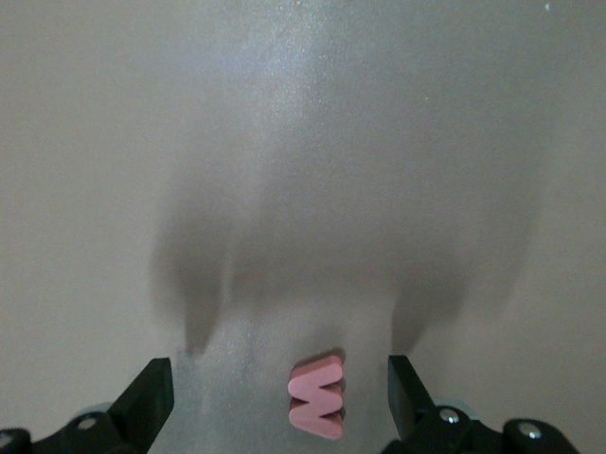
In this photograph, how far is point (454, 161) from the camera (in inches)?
5.97

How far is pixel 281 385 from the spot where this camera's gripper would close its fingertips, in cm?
1.2

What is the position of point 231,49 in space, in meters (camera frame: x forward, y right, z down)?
(0.148, -0.030, -0.073)

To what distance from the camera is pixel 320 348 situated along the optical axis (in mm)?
163

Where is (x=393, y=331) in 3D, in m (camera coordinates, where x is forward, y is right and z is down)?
(0.162, 0.039, 0.046)

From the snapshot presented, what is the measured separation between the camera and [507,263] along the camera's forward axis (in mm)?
157

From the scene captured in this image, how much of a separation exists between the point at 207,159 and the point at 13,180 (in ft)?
0.279

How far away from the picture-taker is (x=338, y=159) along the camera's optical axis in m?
0.152

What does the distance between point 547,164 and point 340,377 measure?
0.411 ft

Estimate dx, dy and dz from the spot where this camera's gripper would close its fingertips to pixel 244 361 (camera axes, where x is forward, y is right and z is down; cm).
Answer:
(0.1, -1.6, 0.0)

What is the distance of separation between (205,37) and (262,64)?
0.025 m

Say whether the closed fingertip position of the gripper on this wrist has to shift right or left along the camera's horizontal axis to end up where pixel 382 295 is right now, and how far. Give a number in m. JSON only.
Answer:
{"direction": "right", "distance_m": 0.044}

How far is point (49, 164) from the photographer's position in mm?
155

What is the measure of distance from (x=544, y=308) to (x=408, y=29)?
0.132 metres

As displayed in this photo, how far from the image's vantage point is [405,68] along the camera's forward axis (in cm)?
14.7

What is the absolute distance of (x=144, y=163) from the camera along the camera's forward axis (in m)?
0.154

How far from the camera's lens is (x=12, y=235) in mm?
159

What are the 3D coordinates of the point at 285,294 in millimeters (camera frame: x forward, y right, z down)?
(160, -9, 29)

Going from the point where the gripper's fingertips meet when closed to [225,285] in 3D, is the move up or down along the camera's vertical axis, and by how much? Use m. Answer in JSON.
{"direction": "up", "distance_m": 0.035}

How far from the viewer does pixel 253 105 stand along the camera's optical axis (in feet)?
0.493

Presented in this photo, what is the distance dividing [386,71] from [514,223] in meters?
0.083

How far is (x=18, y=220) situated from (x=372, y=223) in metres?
0.154
